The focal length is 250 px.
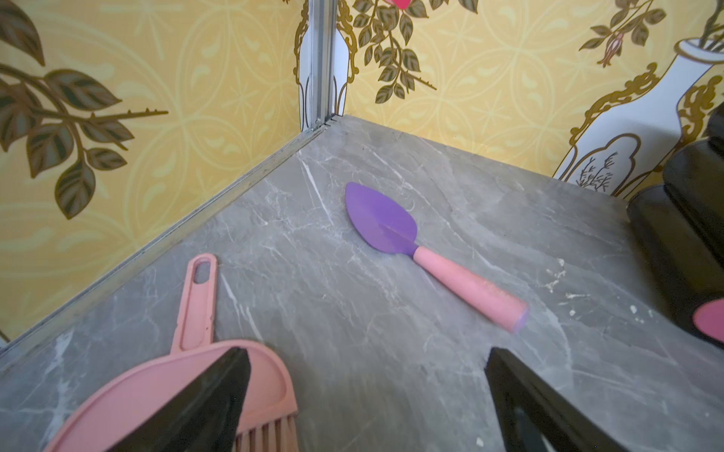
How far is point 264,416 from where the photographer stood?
146 mm

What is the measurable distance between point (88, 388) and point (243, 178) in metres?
0.282

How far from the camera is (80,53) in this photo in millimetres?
188

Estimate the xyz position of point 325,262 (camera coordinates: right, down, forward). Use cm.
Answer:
(-3.7, 3.9, 24.5)

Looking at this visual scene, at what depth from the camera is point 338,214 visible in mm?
299

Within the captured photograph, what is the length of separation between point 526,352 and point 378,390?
0.423 ft

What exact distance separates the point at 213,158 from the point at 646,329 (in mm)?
504

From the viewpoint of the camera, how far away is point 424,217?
0.317m

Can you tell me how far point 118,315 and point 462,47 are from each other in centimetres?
53.1

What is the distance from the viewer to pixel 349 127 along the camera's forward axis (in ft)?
1.565

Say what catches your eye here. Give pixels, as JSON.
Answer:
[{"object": "pink dustpan", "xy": [176, 383]}]

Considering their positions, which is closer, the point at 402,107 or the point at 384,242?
the point at 384,242

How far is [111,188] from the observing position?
0.230 metres

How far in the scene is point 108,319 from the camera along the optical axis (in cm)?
18.5

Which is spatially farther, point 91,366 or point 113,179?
point 113,179

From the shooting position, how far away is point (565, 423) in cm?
6.1

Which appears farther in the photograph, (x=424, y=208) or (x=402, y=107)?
(x=402, y=107)

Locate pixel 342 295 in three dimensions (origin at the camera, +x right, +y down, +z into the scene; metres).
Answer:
(-0.018, 0.063, 0.222)
